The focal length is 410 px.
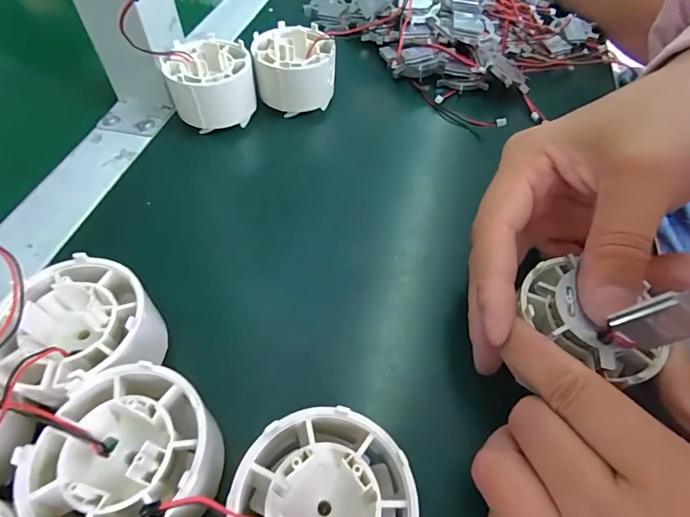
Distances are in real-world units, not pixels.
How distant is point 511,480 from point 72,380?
139mm

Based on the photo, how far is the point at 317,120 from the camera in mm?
281

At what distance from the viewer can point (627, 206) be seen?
13.6cm

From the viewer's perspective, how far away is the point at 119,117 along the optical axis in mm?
271

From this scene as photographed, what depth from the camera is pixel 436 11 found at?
306mm

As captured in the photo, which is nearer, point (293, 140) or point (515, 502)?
point (515, 502)

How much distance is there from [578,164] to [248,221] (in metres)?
0.184

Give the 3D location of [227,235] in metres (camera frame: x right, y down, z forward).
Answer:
(-0.072, -0.014, 0.256)

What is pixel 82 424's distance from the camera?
0.420 feet

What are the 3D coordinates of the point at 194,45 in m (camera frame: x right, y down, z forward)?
(-0.095, -0.134, 0.261)

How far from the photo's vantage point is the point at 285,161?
276mm

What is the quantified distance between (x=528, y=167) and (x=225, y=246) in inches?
6.83

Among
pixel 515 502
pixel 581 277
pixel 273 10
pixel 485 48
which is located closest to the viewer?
pixel 515 502

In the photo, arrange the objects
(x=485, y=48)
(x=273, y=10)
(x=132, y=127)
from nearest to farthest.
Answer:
1. (x=132, y=127)
2. (x=485, y=48)
3. (x=273, y=10)

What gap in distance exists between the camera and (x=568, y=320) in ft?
0.479

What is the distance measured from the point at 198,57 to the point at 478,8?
197mm

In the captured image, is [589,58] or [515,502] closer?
[515,502]

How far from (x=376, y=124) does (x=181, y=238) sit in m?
0.150

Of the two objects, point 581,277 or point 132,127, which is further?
point 132,127

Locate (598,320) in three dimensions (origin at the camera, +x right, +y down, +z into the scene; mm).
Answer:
(87, 22, 143)

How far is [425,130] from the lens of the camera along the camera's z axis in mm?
282

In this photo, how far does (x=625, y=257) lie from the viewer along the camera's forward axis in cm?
13.9

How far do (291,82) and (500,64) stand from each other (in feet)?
0.473
